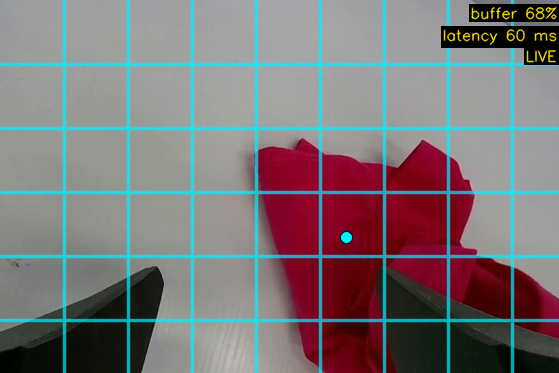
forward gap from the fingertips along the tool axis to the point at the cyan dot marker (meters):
0.086
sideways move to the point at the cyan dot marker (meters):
0.056 to the right
